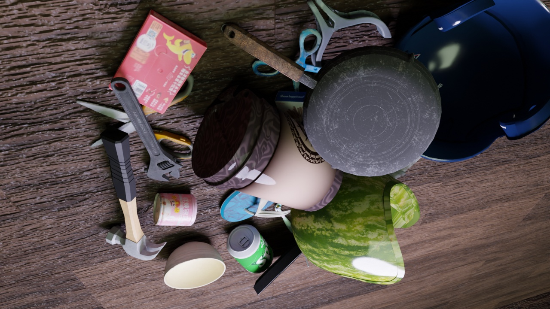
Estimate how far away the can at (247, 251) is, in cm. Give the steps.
Opposite edges: (232, 230), (268, 266)
Actual size across the line of sight ~ 13.3 cm
Size in the image = sqrt((268 - 232)**2 + (266 - 230)**2) = 51 px
Focal length ~ 390 px
Depth = focal length * actual size / size in the image = 390 * 13.3 / 51 = 101.7 cm
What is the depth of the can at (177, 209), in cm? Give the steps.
Opposite edges: (153, 210), (197, 210)
Actual size across the line of sight ~ 9.1 cm
Size in the image = 197 - 153 = 44 px
Depth = focal length * actual size / size in the image = 390 * 9.1 / 44 = 80.7 cm
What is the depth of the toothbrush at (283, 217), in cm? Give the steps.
Opposite edges: (274, 206), (292, 231)
Actual size across the line of sight ~ 7.9 cm
Size in the image = sqrt((292 - 274)**2 + (231 - 206)**2) = 31 px
Depth = focal length * actual size / size in the image = 390 * 7.9 / 31 = 99.4 cm
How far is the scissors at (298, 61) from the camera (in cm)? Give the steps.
Opposite edges: (256, 74), (319, 33)
Actual size across the line of sight ~ 12.3 cm
Size in the image = sqrt((319 - 256)**2 + (74 - 33)**2) = 75 px
Depth = focal length * actual size / size in the image = 390 * 12.3 / 75 = 64.0 cm
